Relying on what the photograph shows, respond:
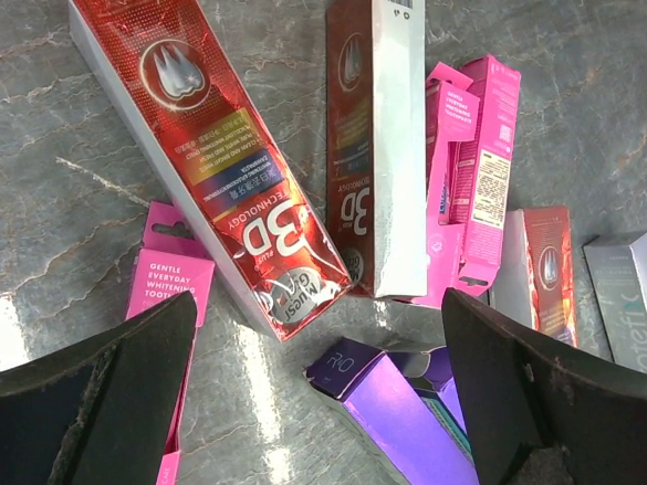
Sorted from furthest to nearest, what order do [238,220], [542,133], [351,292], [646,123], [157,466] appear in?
1. [646,123]
2. [542,133]
3. [351,292]
4. [238,220]
5. [157,466]

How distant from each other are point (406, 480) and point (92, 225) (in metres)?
0.233

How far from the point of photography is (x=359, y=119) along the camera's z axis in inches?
10.33

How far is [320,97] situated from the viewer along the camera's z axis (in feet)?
0.969

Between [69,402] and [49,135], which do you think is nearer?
[69,402]

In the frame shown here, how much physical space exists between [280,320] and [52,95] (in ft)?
0.547

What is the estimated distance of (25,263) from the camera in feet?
0.702

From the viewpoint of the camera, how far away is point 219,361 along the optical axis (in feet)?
0.842

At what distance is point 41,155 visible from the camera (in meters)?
0.219

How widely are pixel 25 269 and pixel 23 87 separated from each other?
0.091 meters

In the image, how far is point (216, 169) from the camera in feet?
0.734

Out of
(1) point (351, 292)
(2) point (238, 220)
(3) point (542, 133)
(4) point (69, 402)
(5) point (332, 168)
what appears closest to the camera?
(4) point (69, 402)

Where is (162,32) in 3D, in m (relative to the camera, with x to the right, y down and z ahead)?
(-0.079, -0.102, 0.211)

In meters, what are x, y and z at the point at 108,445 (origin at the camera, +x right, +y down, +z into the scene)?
(-0.045, 0.042, 0.088)

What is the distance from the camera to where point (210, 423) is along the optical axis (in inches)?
9.95

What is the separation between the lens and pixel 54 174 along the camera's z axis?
0.726 ft

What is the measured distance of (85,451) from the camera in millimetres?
80

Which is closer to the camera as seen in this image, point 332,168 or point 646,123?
point 332,168

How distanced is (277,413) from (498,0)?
388mm

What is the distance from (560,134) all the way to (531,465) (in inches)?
16.08

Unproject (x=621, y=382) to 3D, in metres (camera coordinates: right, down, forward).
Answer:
(0.049, 0.023, 0.071)

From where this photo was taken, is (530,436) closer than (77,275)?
Yes
